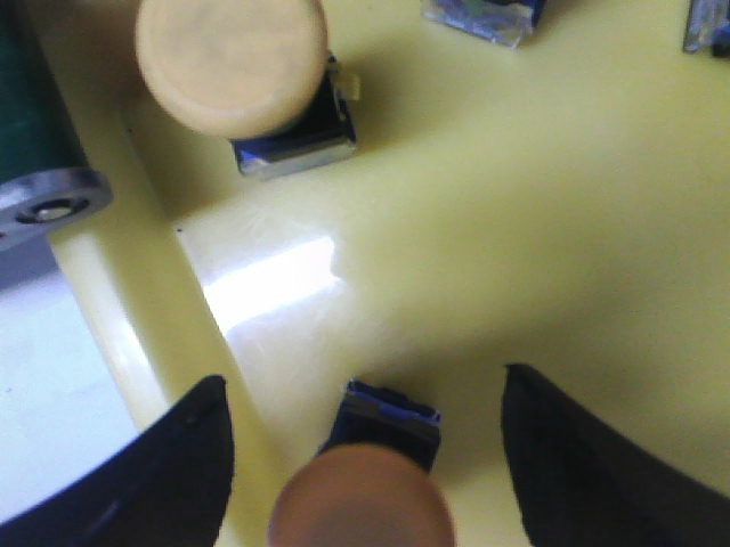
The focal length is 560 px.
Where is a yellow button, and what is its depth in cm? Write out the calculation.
Location: (234, 67)
Endpoints: (140, 68), (324, 68)
Size in pixels = 324 - 140 = 184 px
Physical size ≈ 3.6 cm
Distance = focal length * physical size / size in pixels = 560 * 3.6 / 184 = 11.0 cm
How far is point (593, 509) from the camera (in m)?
0.076
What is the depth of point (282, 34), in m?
0.111
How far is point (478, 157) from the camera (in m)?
0.185
